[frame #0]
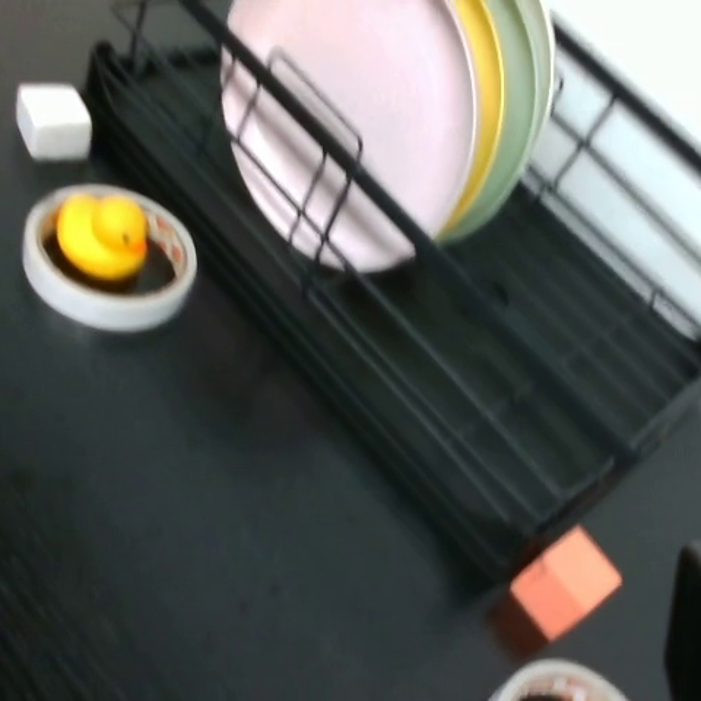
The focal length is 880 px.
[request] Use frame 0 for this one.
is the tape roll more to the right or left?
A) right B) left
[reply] B)
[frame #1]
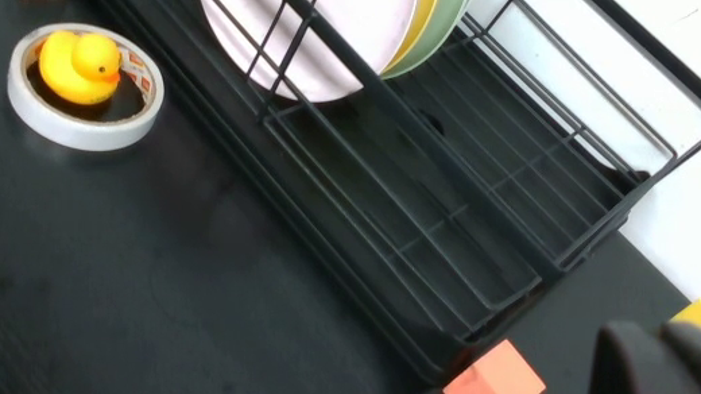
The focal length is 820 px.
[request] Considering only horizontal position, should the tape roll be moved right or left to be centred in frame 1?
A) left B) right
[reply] B)
